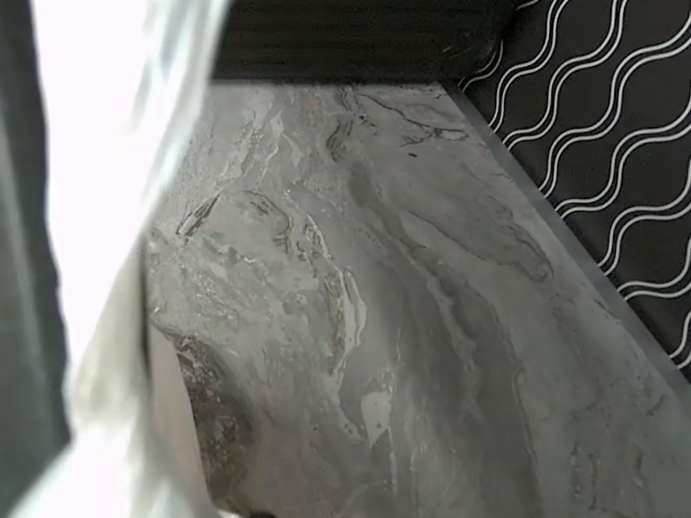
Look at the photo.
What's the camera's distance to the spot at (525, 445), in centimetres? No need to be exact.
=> 42
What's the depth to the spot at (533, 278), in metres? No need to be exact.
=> 0.50
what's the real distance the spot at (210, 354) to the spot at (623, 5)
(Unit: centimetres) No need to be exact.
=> 40
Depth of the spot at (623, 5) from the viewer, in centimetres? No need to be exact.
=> 49
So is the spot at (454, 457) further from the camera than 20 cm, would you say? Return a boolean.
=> true
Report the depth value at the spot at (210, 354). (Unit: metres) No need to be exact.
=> 0.38
